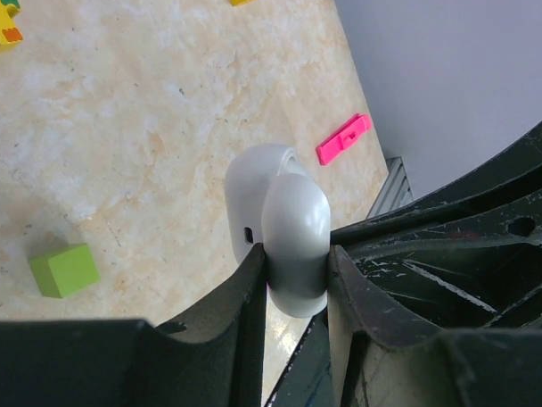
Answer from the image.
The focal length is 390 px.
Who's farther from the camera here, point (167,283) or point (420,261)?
point (167,283)
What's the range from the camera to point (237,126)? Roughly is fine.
approximately 400 mm
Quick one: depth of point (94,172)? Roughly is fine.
approximately 279 mm
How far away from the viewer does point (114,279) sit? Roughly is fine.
approximately 284 mm
